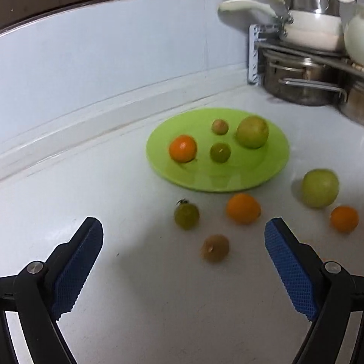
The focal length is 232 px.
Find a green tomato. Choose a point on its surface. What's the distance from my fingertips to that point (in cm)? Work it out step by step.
Where the fingertips would meet: pixel (183, 218), depth ≈ 13.1 cm
Green tomato: pixel (186, 215), depth ≈ 23.9 cm
Ahead = object depth - fingertip depth = 23.9 - 13.1 = 10.8 cm
Right of the fingertips ≈ 0.3 cm
Down from the fingertips ≈ 2.5 cm
Straight-line distance = sqrt(ahead^2 + right^2 + down^2) = sqrt(10.8^2 + 0.3^2 + 2.5^2) = 11.1 cm
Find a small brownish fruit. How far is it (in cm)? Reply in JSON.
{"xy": [215, 247], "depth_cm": 20.3}
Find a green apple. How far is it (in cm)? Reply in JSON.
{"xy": [319, 187], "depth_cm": 23.0}
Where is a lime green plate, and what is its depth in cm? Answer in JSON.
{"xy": [272, 161], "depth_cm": 30.9}
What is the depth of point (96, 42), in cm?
35.3
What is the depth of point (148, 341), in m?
0.149
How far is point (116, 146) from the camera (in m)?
0.396
